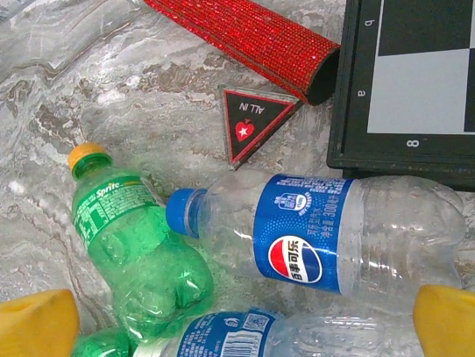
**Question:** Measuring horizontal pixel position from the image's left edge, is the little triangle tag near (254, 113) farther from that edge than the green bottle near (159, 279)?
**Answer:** Yes.

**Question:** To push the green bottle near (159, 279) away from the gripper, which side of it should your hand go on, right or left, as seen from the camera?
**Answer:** Right.

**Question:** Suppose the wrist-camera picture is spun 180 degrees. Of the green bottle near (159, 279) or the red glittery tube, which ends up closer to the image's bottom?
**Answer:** The red glittery tube.

